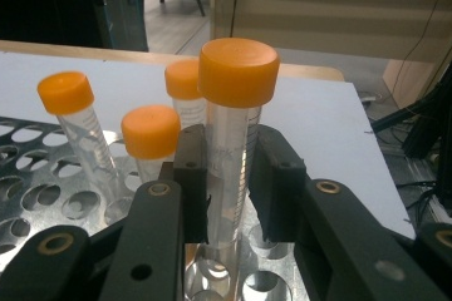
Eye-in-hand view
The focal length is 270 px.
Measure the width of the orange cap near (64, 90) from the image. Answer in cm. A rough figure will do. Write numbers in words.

two centimetres

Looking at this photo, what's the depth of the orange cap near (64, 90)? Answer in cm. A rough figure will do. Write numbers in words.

eleven centimetres

